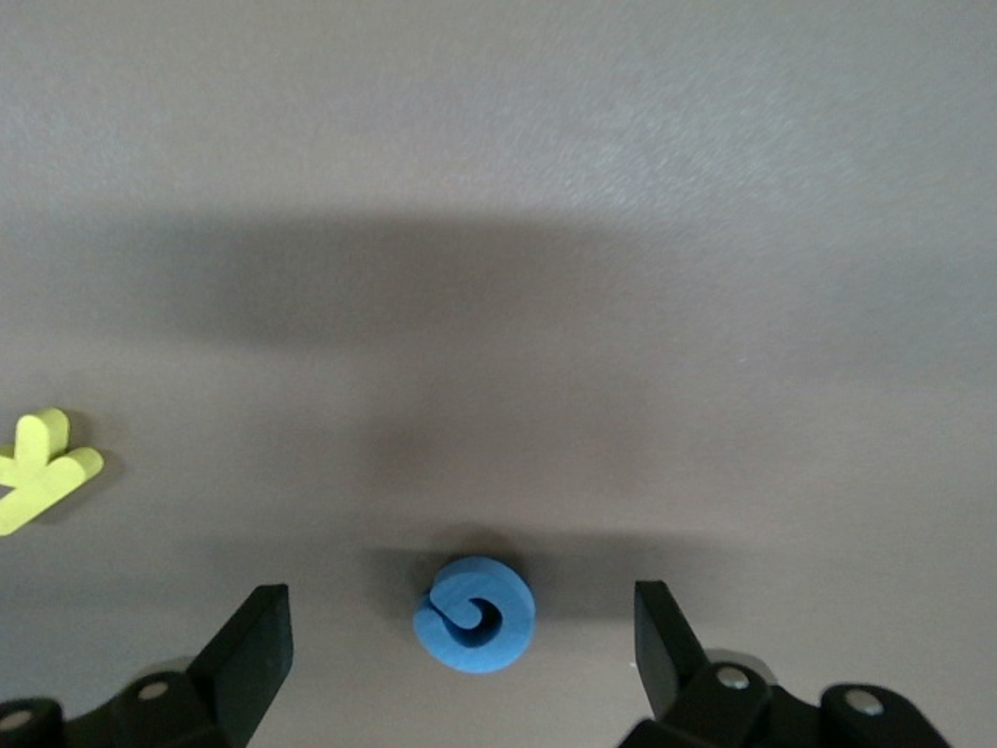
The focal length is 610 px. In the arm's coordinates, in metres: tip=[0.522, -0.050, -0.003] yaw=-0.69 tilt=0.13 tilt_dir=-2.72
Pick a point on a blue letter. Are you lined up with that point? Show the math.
Blue letter: pixel (475, 616)
Going straight down, the gripper lands at: (462, 595)
Gap right in the image ≈ 0.004 m
Gap up in the image ≈ -0.005 m
Image right, in the arm's axes = (cos(yaw), sin(yaw)) = (cos(-0.69), sin(-0.69)) = (0.771, -0.637)
Image up, in the arm's axes = (-sin(yaw), cos(yaw)) = (0.637, 0.771)
Move = gap right * image right + gap up * image up = 0.004 * (0.771, -0.637) + (-0.005) * (0.637, 0.771) = (0.000, -0.006) m
Target = tip + move = (0.522, -0.050) + (0.000, -0.006) = (0.522, -0.056) m
Distance to move = sqrt(0.000^2 + (-0.006)^2) = 0.006 m
Lined up (within 0.02 m)? 0.006 < 0.02, so yes
